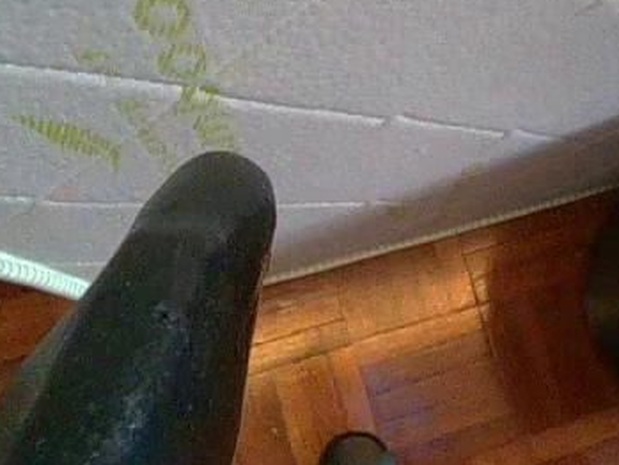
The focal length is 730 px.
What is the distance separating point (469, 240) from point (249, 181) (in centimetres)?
59.6

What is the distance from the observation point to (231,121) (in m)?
0.250

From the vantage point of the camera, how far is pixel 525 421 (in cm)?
64.3

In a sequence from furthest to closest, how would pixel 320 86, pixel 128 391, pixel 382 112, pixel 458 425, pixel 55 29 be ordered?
1. pixel 458 425
2. pixel 382 112
3. pixel 320 86
4. pixel 55 29
5. pixel 128 391

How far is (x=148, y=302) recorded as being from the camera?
69 mm

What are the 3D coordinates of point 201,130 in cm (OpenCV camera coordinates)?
(-3.6, -3.5, 25.2)

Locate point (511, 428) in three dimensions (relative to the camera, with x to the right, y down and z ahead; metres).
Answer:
(0.180, 0.174, 0.643)

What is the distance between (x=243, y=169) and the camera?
101 mm

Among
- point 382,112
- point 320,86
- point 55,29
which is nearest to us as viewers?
point 55,29

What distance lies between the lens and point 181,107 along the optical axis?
0.756ft

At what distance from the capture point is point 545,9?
22.5 centimetres

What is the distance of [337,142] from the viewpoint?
307 mm

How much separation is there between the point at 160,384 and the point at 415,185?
38.0 cm

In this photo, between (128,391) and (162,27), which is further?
(162,27)

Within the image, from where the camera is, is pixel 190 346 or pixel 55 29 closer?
pixel 190 346

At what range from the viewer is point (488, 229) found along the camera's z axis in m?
0.673

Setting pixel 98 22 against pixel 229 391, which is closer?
pixel 229 391

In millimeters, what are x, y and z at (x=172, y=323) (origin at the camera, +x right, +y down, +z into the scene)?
(-12, 8, 68)

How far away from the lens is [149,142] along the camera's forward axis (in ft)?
0.826

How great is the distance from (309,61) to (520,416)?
512mm

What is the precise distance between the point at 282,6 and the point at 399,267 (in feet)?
1.654

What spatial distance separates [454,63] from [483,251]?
0.439 m

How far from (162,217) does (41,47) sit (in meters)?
0.117
